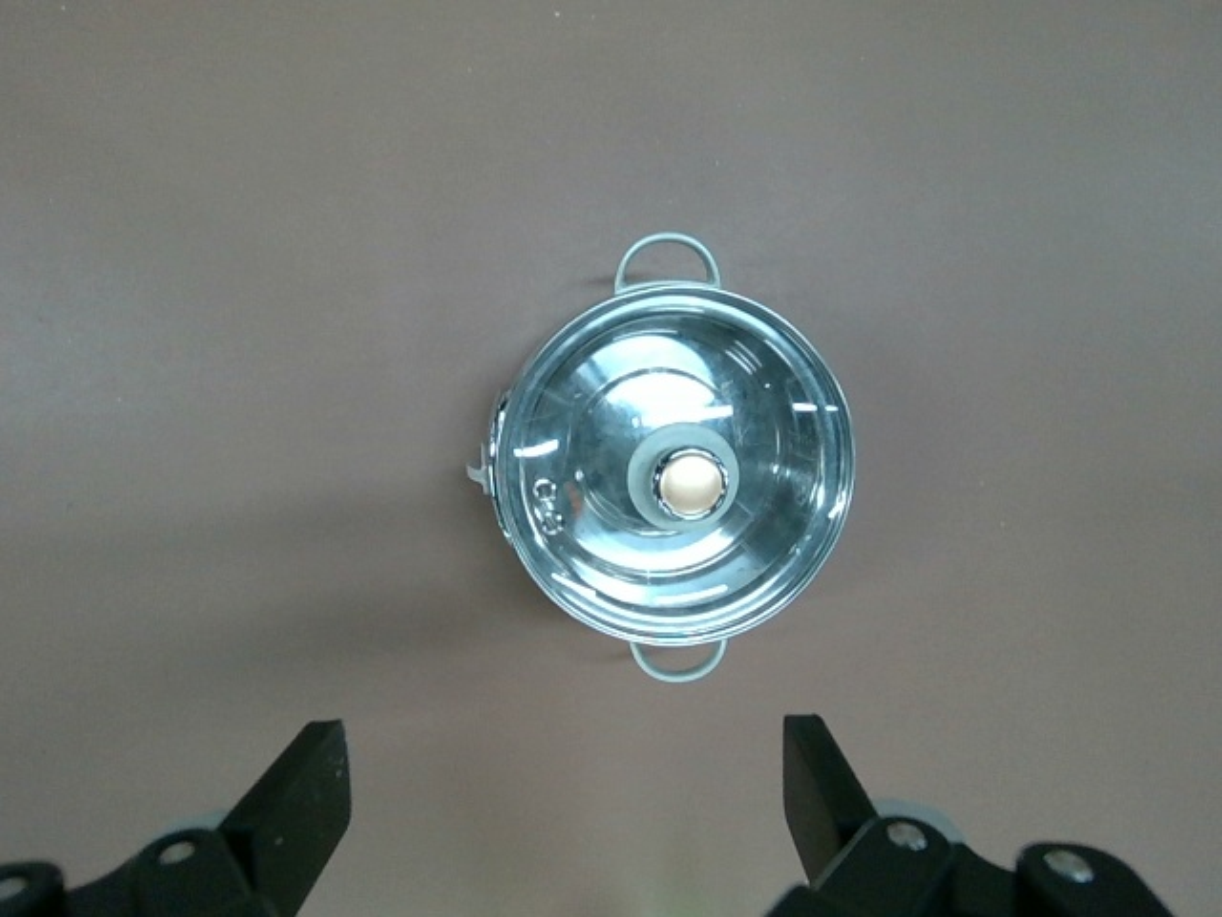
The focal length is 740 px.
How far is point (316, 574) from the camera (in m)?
0.61
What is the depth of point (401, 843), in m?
0.65
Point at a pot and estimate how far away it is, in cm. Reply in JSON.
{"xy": [663, 472], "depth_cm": 44.1}
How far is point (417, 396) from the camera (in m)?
0.60
